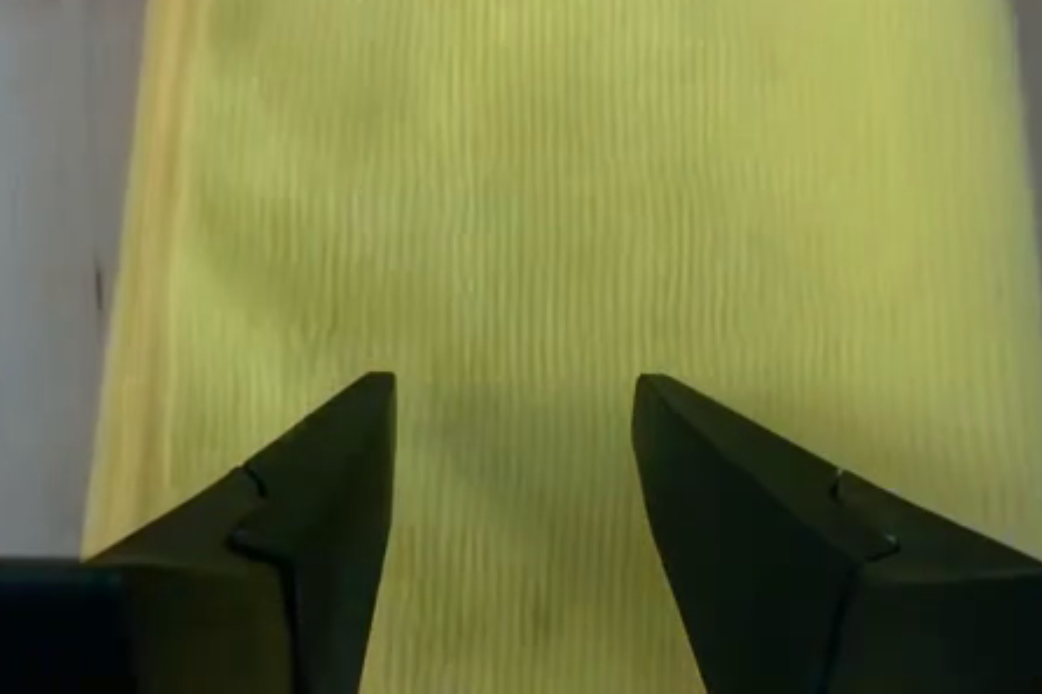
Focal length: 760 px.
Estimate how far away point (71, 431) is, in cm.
12.3
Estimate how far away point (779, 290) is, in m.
0.12
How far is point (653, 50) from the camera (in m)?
0.13
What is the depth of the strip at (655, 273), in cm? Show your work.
Real span ≈ 15.4 cm
Edge pixels: (120, 273), (1038, 273)
Span in pixels = 1038 - 120 = 918 px
Depth = focal length * real span / span in pixels = 760 * 15.4 / 918 = 12.7 cm
